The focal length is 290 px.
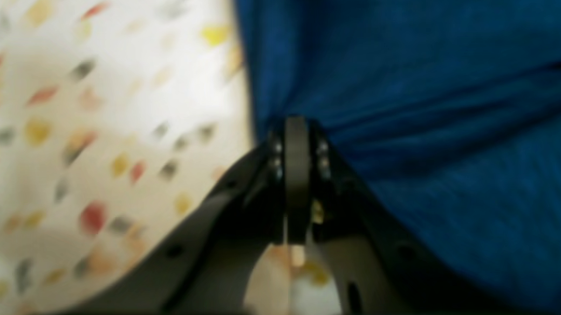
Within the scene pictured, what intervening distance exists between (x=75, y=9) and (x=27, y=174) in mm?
82

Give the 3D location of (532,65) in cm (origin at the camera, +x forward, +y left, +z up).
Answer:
(10.4, -9.4, 3.4)

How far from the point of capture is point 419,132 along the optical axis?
0.361ft

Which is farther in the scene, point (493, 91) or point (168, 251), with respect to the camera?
point (493, 91)

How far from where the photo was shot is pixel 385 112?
4.39 inches

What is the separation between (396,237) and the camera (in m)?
0.066

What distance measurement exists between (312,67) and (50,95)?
12.5 centimetres

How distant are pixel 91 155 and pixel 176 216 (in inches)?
2.00

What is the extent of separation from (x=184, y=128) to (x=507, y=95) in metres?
0.130

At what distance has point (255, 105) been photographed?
0.393ft

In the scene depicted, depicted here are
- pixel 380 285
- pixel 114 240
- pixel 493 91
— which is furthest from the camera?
pixel 114 240

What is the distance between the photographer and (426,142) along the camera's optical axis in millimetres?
110

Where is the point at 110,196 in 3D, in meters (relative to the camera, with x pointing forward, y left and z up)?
(0.139, 0.079, -0.018)

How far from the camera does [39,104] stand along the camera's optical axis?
144mm

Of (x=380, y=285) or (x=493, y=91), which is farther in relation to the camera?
(x=493, y=91)

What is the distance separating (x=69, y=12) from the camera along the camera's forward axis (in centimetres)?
14.0

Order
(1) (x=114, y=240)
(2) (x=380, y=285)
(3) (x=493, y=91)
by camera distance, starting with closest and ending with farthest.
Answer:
1. (2) (x=380, y=285)
2. (3) (x=493, y=91)
3. (1) (x=114, y=240)

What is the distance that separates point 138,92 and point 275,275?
0.334ft

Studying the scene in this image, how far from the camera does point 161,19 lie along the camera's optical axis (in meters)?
0.131

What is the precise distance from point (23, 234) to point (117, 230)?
0.051 m

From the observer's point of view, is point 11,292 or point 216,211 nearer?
point 216,211

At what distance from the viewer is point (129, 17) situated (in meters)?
0.134

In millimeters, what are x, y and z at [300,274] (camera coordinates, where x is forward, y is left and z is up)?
(124, -9, -50)
